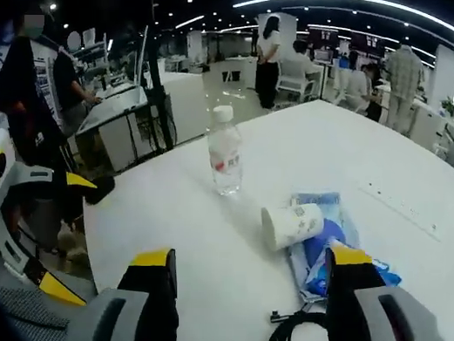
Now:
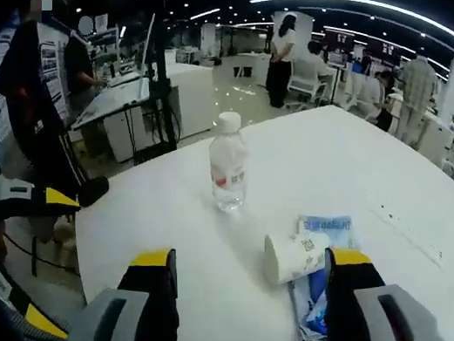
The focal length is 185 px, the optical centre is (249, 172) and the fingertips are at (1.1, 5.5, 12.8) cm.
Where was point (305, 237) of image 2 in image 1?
[296, 206]
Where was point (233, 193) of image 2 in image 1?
[231, 176]
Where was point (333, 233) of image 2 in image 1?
[324, 207]
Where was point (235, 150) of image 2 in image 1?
[231, 138]
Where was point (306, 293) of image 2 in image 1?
[303, 260]
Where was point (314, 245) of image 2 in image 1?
[304, 212]
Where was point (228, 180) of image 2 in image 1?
[226, 164]
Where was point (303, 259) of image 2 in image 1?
[296, 225]
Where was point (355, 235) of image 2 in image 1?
[344, 209]
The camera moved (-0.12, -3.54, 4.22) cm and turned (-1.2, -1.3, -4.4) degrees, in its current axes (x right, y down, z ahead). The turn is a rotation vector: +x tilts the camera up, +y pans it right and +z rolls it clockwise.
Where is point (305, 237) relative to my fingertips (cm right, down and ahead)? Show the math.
Same point in image 1: (296, 206)
Lens distortion: too large to triangulate
Depth: about 22.7 cm
Right of the camera: about 7.4 cm
Down from the camera: about 8.6 cm
From the fingertips = (right, down, depth) - fingertips = (7.4, 8.6, 22.7) - (1.1, 5.5, 12.8) = (6.3, 3.1, 9.9) cm
Would closing now pinch that exact spot? no
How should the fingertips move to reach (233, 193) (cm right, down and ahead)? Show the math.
Same point in image 1: (231, 176)
Lens distortion: small
Corrected for the turn = (231, 176) rotated by (1.2, 1.3, 4.4) degrees = (235, 171)
Disparity in y = 171 - 193 = -22 px
Pixels from centre = 171 - 172 = -1 px
Depth = (focal length * move down - pixels from centre * move ahead) / disparity = (185 * (-3.54) - (-1) * 4.22) / (-22) = (-654.9 - (-4.22)) / (-22) = -650.68 / (-22) = 29.6 cm
Right of the camera = (x - centre x) * depth / focal length = (233 - 249) * 29.6 / 185 = -2.6 cm
Down from the camera = (y - centre y) * depth / focal length = (193 - 172) * 29.6 / 185 = 3.4 cm
From the fingertips = (right, down, depth) - fingertips = (-2.6, 3.4, 29.6) - (1.1, 5.5, 12.8) = (-3.7, -2.1, 16.8) cm
Would closing now pinch that exact spot? no
